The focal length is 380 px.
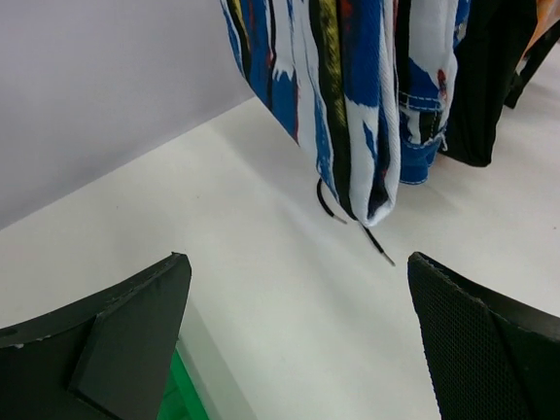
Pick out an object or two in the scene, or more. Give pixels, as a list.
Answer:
- blue trousers (356, 87)

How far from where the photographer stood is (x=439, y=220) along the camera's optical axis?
432mm

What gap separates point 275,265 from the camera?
438mm

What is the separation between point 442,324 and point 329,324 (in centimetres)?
27.9

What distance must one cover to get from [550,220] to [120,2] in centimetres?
60.4

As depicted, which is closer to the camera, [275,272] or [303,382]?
[303,382]

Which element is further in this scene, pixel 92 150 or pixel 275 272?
pixel 92 150

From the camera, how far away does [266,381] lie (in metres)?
0.353

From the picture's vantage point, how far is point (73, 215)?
57.0cm

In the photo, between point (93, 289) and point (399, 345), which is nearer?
point (399, 345)

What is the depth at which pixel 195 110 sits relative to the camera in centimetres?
67.2

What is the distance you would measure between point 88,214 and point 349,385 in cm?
43.9

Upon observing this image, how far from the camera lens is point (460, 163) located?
0.483 metres

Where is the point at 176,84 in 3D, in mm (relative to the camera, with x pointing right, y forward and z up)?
(-169, 628, 206)

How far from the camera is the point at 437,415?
12.02 inches

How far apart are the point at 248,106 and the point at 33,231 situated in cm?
38.8

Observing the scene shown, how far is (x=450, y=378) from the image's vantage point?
0.105 metres

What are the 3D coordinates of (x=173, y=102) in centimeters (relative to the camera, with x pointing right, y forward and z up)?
(-17.8, 64.3, 18.0)
